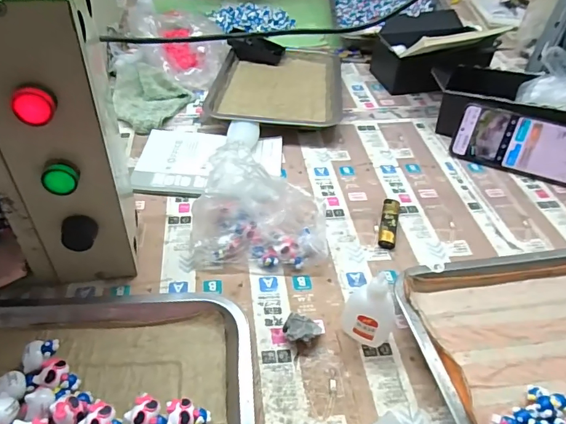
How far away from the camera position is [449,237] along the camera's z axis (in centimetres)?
53.9

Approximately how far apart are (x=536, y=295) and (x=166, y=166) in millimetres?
466

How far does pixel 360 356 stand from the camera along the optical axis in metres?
0.41

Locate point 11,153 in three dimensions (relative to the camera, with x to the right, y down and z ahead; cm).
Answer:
(-22.1, -4.8, 34.5)

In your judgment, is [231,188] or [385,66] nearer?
[231,188]

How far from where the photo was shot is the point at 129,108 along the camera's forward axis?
2.233 feet

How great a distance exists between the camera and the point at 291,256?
47.9cm

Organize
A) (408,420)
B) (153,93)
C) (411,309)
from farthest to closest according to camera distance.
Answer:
1. (153,93)
2. (411,309)
3. (408,420)

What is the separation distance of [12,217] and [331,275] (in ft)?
1.05

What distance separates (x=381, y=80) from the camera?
804 millimetres

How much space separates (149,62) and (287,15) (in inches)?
14.59

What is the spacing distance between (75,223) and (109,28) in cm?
53.9

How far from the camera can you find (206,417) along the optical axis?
1.142 ft

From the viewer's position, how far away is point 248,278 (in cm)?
47.2

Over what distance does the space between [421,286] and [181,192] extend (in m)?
0.31

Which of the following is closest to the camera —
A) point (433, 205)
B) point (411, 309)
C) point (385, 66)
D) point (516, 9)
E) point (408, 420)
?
point (408, 420)

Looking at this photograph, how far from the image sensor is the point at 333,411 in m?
0.38

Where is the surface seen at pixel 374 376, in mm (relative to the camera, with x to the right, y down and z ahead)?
(81, 148, 401)

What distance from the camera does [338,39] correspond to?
3.057 feet

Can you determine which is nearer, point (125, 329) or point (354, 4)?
point (125, 329)

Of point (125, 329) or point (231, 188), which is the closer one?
point (125, 329)

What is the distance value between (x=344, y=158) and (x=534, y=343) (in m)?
0.32

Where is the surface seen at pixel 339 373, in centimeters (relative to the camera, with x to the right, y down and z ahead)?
(5.0, 14.6, 40.0)
